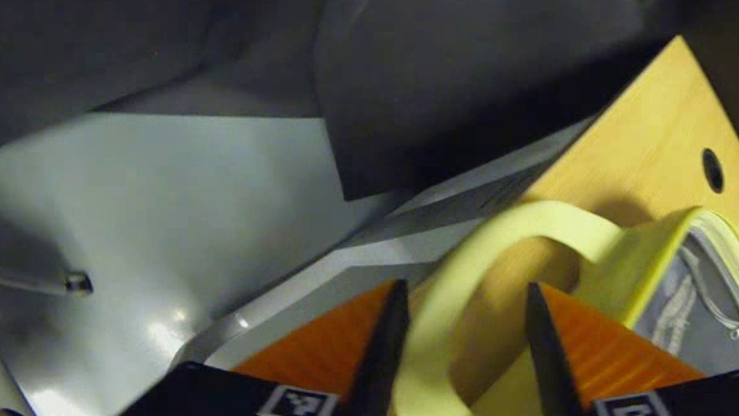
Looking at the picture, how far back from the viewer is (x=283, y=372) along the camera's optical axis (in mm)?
98

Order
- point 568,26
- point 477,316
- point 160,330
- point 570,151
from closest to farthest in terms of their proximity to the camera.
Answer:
point 477,316
point 570,151
point 568,26
point 160,330

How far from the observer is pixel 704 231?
18.8cm

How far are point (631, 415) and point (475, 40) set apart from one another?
598 mm

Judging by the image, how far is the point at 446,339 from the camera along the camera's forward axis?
0.463 ft

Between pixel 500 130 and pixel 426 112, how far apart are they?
0.14 m

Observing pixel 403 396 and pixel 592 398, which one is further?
pixel 403 396

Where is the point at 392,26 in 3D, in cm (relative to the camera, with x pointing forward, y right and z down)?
(58.7, 2.5, -31.9)

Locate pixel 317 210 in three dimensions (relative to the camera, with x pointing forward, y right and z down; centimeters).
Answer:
(95.1, -12.1, 1.0)

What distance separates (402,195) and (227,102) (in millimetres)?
478

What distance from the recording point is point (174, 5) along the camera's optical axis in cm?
49.6

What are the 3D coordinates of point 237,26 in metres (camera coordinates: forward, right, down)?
(0.599, -0.236, -0.318)

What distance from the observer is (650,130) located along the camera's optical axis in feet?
0.93

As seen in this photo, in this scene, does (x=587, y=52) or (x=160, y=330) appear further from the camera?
(x=160, y=330)

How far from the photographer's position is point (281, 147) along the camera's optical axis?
93.5cm

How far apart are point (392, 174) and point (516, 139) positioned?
1.092ft

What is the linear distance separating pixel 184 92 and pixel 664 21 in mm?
820

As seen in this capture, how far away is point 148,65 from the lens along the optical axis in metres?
0.60

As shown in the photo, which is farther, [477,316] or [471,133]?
[471,133]

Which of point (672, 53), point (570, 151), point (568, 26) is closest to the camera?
point (570, 151)

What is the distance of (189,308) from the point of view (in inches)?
32.68

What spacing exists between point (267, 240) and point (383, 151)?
1.127ft

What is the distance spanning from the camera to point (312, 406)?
0.262ft
